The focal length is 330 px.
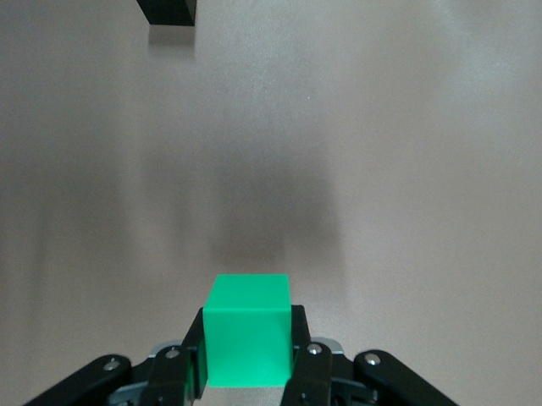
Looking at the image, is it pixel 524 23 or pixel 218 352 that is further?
pixel 524 23

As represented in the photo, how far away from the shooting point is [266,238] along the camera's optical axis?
0.751ft

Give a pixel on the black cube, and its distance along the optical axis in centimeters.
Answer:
(168, 13), 23.3 centimeters

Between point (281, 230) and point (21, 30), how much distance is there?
24.8 centimetres

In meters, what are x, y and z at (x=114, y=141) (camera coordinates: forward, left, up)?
(0.237, 0.115, 0.046)

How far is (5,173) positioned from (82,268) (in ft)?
0.30

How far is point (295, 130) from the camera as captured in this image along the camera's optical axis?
238 mm

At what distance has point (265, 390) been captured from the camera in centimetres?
21.8

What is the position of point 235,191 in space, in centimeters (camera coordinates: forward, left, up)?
(23.3, 2.7, 0.9)

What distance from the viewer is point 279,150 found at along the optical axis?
0.775 ft

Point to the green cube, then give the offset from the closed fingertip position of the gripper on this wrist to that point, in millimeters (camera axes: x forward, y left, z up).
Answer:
(247, 331), offset (-39, -1, 11)

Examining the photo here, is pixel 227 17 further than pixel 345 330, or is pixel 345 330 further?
pixel 227 17

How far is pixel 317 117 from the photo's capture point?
23.9cm

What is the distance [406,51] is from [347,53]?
4.4cm

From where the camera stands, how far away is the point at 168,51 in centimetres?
24.5

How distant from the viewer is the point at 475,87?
0.791 ft

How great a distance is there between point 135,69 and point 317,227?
0.18 meters

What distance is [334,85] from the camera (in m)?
0.24
